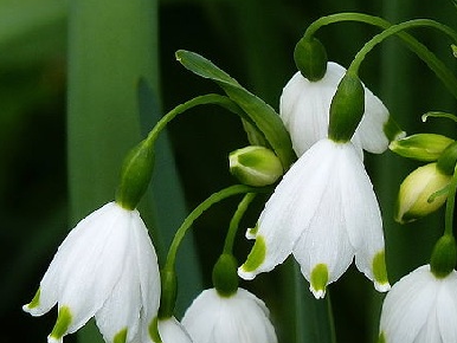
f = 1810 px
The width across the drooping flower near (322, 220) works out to 16 millimetres.
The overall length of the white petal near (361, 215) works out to 18 millimetres.
